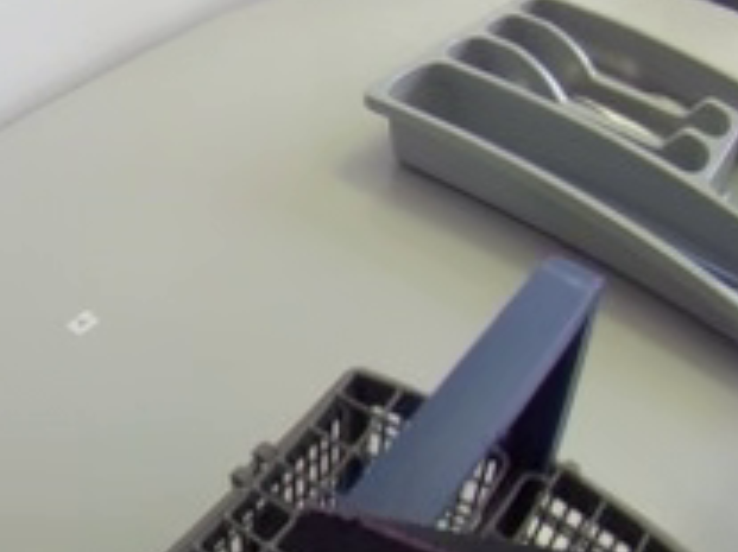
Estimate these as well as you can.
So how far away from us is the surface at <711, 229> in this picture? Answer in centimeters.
53.2

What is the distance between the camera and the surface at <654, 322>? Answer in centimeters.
49.9

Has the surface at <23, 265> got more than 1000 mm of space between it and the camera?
No.

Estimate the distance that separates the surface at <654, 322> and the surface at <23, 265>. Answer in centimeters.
42.6

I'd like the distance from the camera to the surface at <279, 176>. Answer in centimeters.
60.4

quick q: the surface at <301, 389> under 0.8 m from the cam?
Yes.

